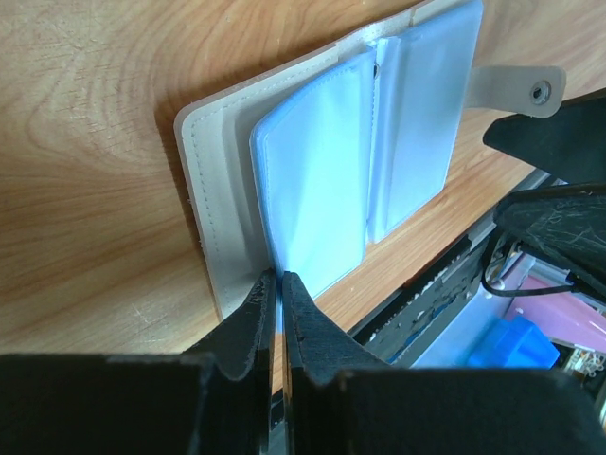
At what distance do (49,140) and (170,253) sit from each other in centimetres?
4.8

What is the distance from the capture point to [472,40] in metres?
0.181

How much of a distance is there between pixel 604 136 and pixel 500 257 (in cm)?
30.0

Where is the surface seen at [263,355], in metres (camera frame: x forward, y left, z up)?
(0.079, 0.008, -0.025)

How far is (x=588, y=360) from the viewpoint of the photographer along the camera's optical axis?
4.302 metres

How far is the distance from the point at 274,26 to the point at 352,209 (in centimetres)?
7.9

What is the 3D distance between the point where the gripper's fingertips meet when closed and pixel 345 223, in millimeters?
38

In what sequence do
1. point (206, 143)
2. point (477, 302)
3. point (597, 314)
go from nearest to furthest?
point (206, 143)
point (477, 302)
point (597, 314)

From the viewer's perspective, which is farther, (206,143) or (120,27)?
(206,143)

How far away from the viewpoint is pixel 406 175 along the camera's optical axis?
7.57 inches

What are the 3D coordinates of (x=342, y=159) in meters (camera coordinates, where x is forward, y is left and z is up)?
(0.148, -0.014, 0.024)

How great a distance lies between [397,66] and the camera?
0.150 meters

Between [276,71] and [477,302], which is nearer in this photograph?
[276,71]

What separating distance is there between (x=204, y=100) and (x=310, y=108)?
0.035 m

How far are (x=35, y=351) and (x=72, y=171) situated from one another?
0.049 m

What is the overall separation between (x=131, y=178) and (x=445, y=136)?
0.157 meters

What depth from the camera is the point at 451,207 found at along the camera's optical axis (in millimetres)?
292

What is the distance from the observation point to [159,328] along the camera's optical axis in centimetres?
13.0

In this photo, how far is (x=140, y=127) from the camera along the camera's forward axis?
9.5cm

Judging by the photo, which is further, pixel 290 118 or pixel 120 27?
pixel 290 118

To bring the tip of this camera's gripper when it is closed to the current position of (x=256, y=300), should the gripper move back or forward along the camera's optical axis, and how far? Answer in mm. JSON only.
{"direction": "back", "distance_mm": 38}

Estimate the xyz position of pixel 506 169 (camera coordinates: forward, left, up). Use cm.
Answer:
(35.5, -17.2, 4.9)

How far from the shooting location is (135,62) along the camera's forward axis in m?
0.088

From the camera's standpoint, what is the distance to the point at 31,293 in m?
0.093

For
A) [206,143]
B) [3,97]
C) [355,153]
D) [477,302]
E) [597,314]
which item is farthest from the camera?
[597,314]

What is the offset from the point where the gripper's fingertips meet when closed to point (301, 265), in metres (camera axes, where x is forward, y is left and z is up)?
(0.006, -0.008, 0.004)

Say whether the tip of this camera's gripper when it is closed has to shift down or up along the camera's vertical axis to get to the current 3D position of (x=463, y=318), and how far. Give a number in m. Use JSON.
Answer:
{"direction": "down", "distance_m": 0.096}
